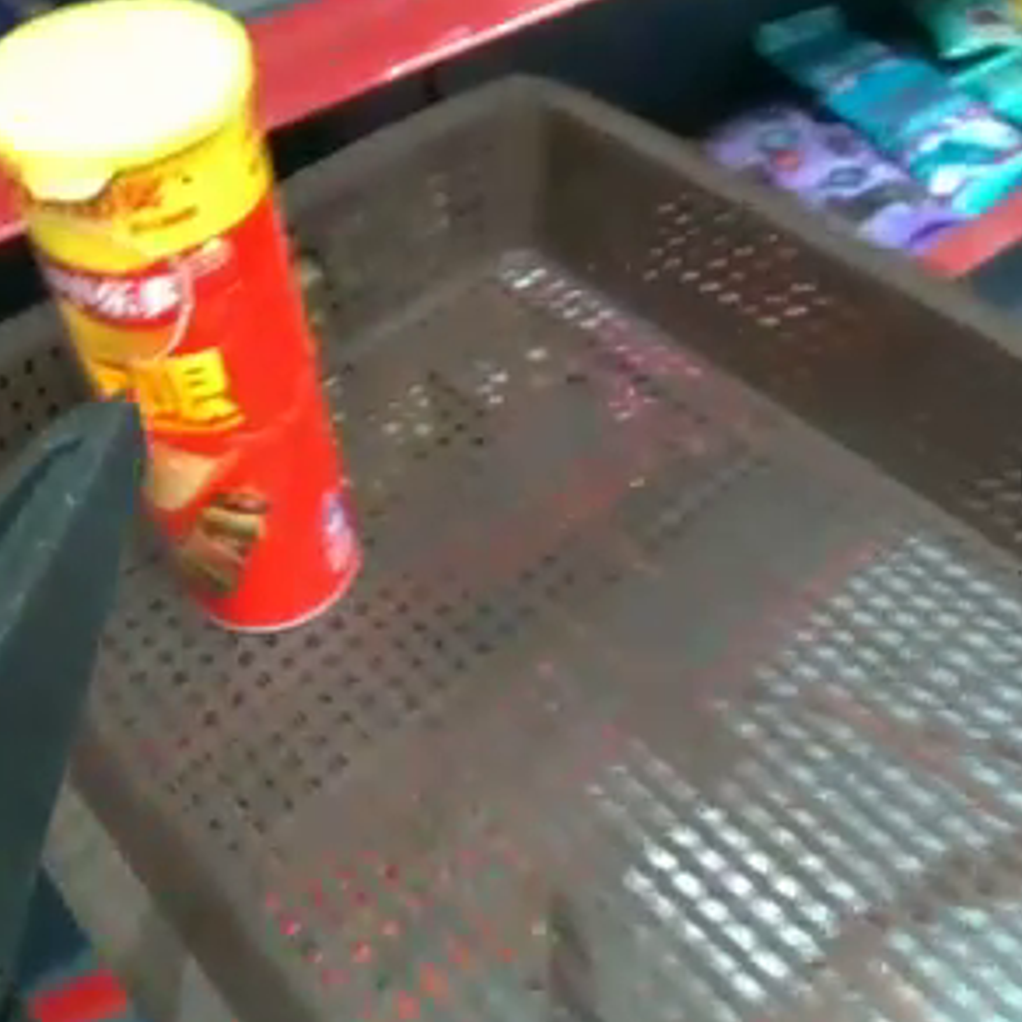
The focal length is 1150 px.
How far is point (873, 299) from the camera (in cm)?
45.4
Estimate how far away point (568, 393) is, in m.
0.521
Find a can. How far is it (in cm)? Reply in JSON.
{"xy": [169, 299], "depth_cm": 32.1}
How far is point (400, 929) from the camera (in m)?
0.370
